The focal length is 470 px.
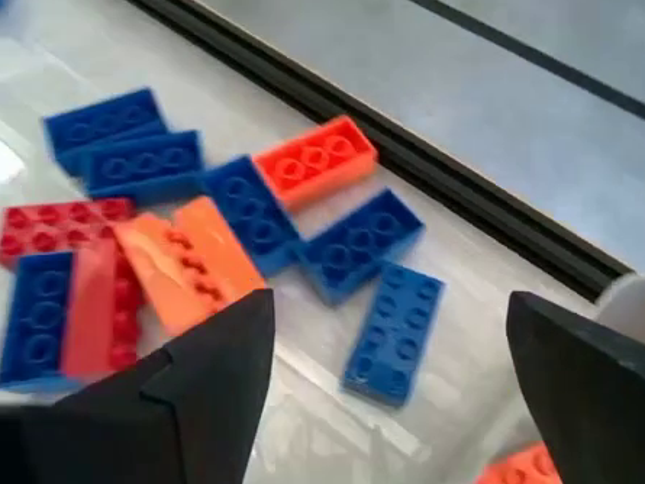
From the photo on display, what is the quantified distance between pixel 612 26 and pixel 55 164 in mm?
1981

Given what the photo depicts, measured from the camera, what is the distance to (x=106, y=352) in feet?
0.687

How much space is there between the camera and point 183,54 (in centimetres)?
34.2

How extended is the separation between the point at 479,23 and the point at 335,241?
1706 millimetres

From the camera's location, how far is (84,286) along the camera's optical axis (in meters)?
0.223

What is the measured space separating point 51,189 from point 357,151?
185 mm

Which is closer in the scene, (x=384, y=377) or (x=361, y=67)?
(x=384, y=377)

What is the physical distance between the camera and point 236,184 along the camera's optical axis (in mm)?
265

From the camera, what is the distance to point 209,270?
0.228 metres

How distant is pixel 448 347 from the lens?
24.4 centimetres

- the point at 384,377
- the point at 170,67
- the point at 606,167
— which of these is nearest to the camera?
the point at 384,377

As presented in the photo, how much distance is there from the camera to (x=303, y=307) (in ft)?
0.835

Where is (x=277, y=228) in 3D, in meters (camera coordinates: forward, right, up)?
(0.253, -0.024, 0.007)

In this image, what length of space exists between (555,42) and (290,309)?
5.794 ft

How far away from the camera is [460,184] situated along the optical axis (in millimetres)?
274

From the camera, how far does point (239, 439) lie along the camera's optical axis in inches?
3.32

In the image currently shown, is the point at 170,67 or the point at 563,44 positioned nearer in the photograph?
the point at 170,67

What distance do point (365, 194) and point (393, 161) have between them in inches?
1.07

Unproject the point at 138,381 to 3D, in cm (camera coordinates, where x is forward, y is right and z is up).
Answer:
(6.7, -2.5, -1.9)

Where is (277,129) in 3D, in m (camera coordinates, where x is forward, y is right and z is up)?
(0.310, -0.029, 0.074)

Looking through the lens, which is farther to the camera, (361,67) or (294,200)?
(361,67)

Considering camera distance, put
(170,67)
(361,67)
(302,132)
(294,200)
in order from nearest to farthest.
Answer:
(294,200) → (302,132) → (170,67) → (361,67)

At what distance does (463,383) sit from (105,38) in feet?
1.112
